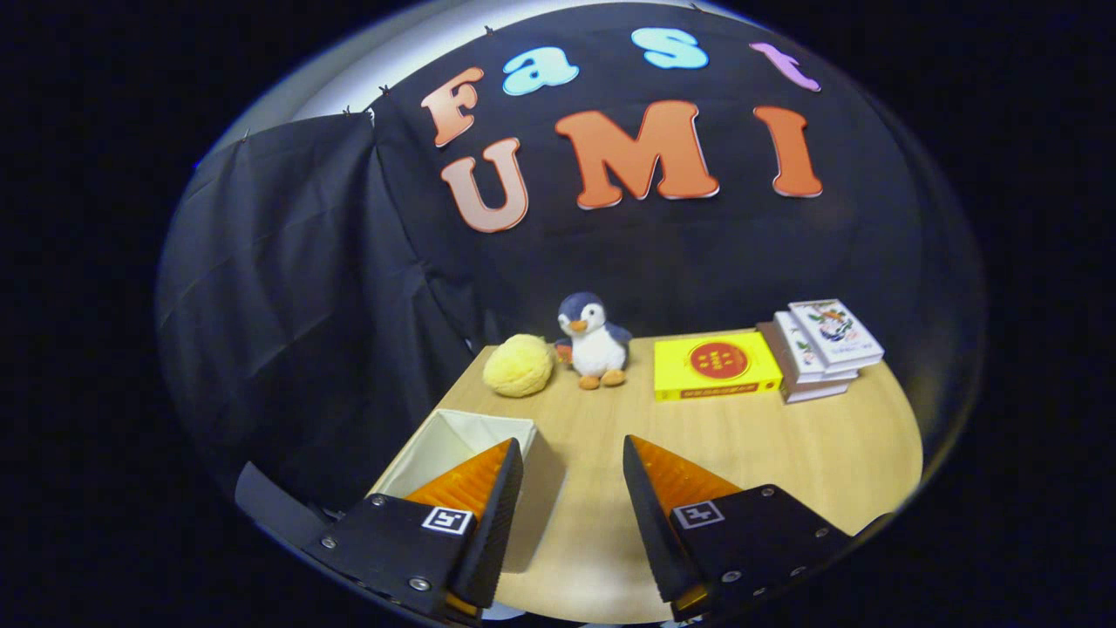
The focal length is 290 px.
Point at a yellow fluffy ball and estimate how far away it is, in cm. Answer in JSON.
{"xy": [518, 365], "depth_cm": 58.6}
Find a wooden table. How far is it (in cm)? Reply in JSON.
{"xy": [785, 445], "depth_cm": 31.5}
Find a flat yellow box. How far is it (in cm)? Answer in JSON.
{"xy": [715, 365], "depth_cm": 49.7}
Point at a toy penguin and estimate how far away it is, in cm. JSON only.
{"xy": [595, 343], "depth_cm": 57.7}
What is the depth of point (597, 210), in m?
0.670
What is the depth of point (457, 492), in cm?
9.0
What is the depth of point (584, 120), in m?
0.525
